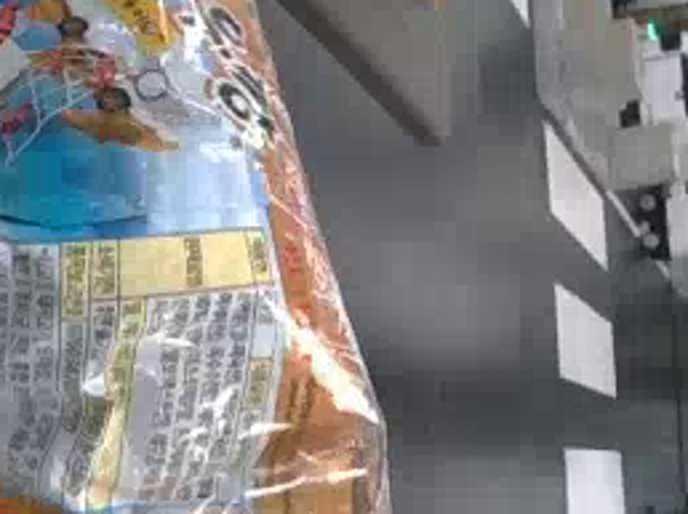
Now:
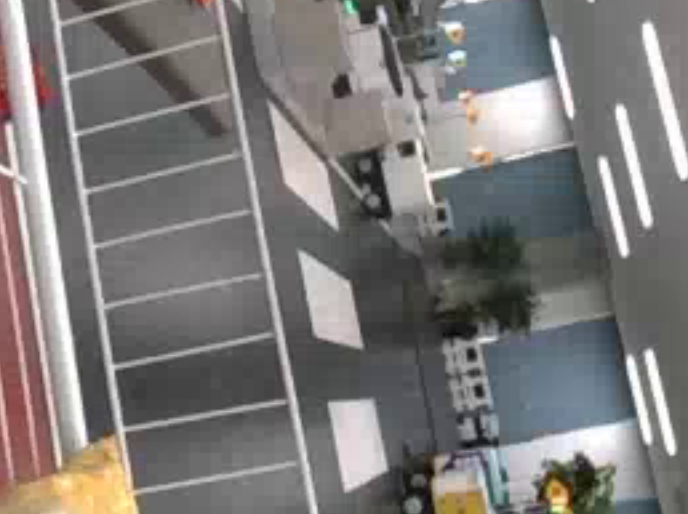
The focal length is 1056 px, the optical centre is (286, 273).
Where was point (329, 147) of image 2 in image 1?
[608, 179]
